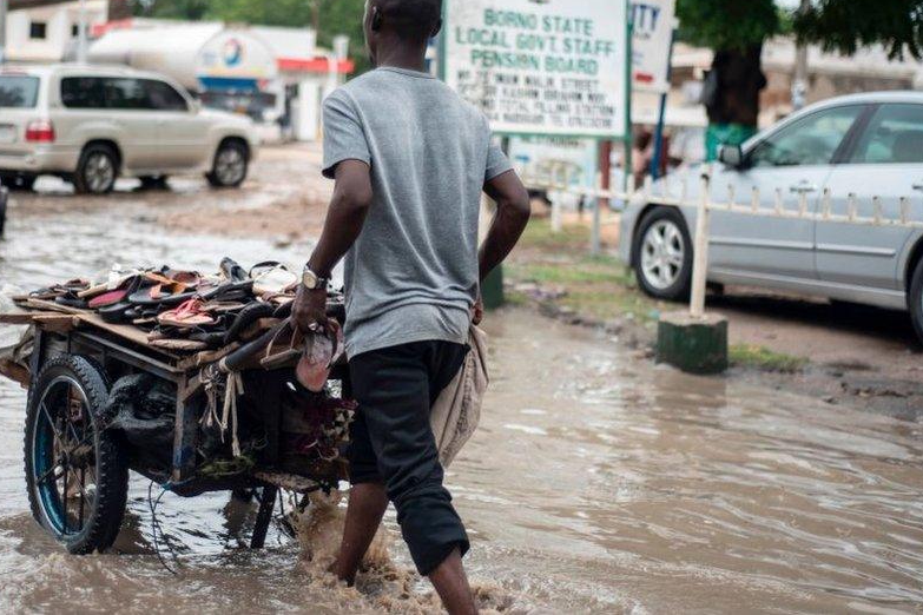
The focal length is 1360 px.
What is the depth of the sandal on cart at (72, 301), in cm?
500.8
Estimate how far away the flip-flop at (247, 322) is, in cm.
418.0
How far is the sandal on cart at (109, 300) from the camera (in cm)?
491.8
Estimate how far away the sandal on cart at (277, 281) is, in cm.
471.9
